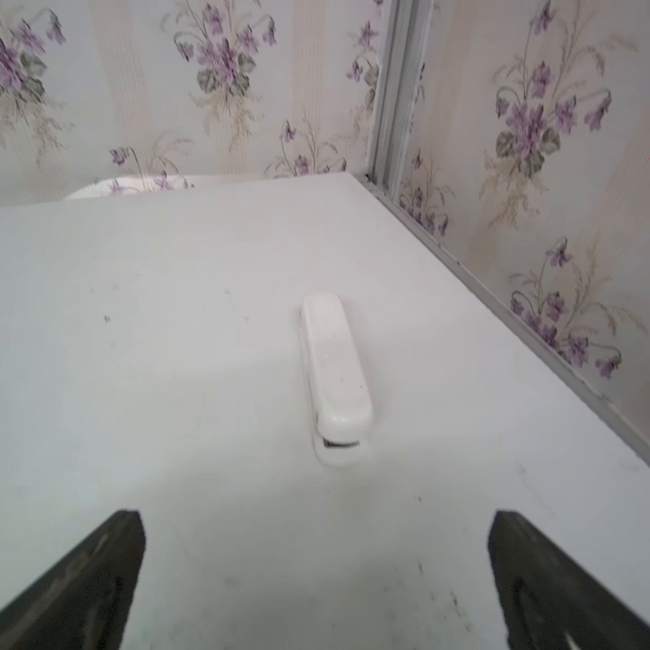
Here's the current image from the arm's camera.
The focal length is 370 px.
[request] Which direction, left or right, aligns the end effector with the white stapler seen at x=334, y=366?
[reply] Right
[request] Would the white stapler seen at x=334, y=366 remain out ahead of the end effector after it moves 4 cm forward?
[reply] Yep
